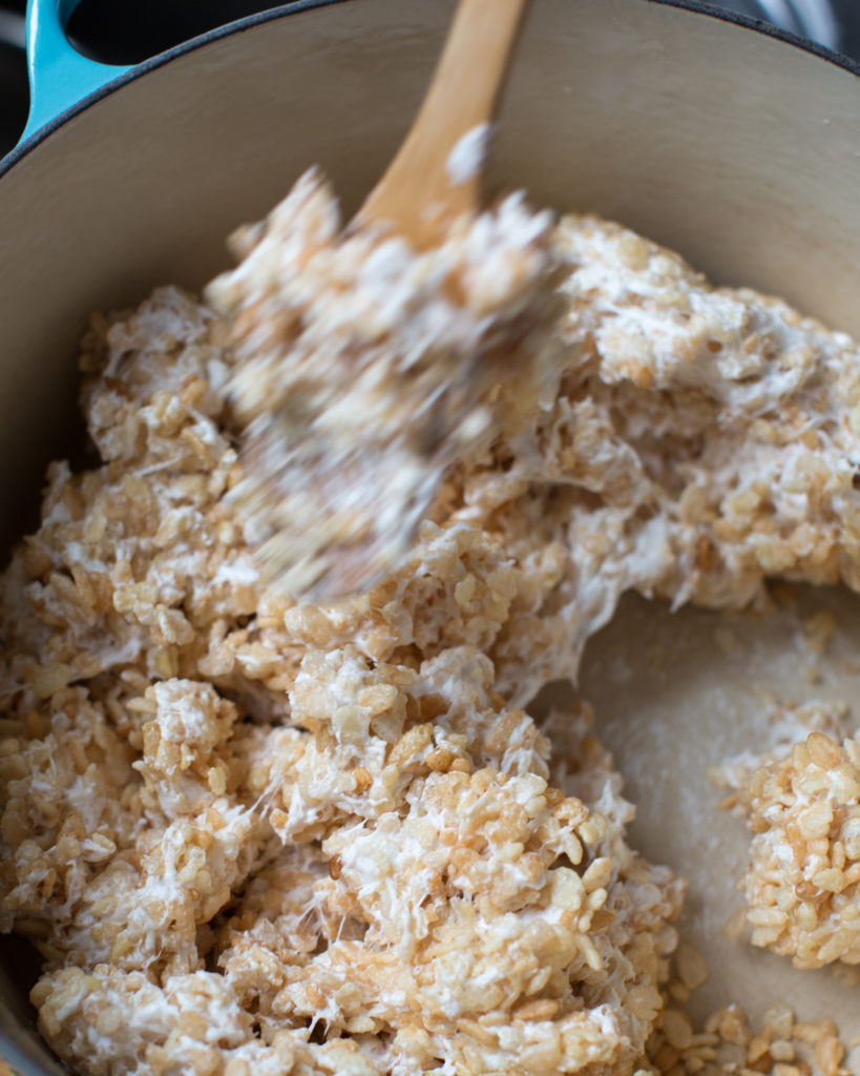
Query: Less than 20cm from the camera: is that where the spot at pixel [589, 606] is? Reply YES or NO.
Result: NO
